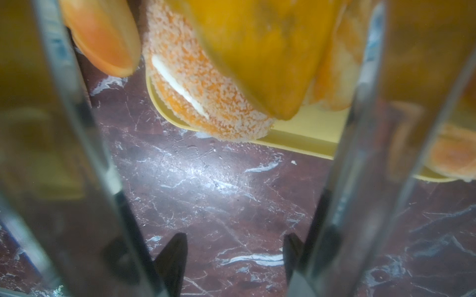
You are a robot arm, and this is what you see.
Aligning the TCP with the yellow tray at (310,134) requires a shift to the right.
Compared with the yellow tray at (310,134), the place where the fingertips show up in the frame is lower.
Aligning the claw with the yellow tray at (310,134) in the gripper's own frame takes 0.064 meters right and 0.032 meters up.
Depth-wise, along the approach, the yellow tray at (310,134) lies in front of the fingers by 0.071 meters.
